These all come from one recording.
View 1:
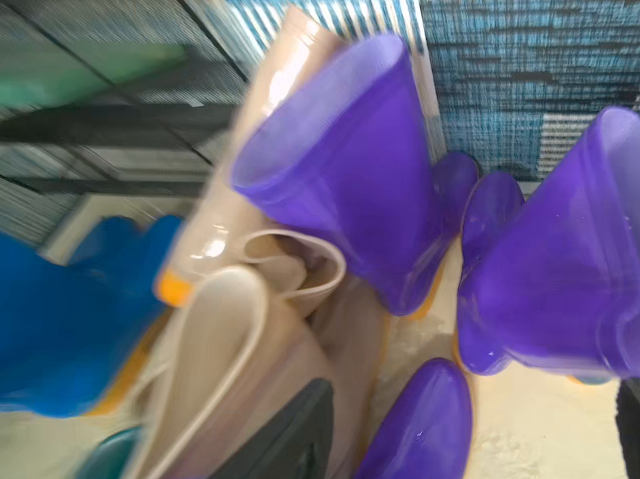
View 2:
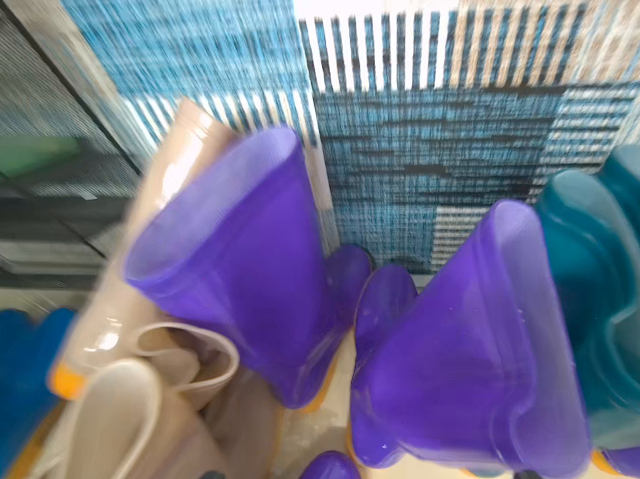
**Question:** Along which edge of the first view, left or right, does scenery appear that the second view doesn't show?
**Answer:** left

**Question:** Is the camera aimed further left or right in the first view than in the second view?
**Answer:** left

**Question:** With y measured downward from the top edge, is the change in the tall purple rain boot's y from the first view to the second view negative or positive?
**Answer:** positive

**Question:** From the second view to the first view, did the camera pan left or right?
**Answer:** left

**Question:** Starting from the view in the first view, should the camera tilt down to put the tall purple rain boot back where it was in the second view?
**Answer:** no

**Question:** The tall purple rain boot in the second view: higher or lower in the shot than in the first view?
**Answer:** lower

